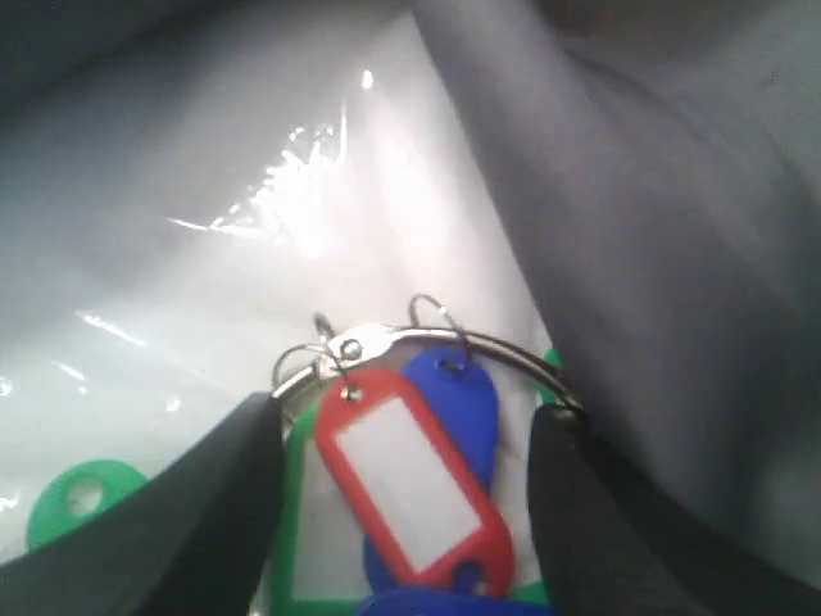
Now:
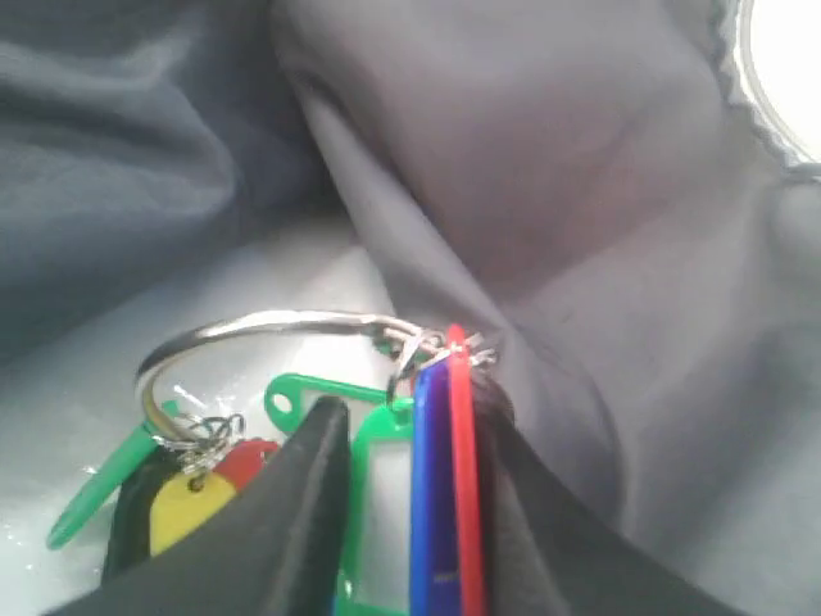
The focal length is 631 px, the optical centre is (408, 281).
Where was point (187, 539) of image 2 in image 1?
on the gripper
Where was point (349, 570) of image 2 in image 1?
moved
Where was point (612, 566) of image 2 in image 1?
on the gripper
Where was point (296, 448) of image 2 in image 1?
on the gripper
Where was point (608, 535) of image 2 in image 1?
on the gripper
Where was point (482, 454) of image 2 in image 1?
on the gripper
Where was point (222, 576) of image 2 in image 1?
on the gripper
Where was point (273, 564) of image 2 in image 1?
on the gripper
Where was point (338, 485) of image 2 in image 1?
on the gripper
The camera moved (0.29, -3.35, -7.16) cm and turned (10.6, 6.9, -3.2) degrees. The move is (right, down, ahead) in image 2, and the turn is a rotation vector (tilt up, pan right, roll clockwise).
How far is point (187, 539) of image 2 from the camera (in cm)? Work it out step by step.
In image 1: it moves with the camera, so can't triangulate
Estimated depth: about 7.2 cm
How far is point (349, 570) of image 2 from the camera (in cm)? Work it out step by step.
In image 1: it moved, so can't triangulate
Estimated depth: about 11.2 cm
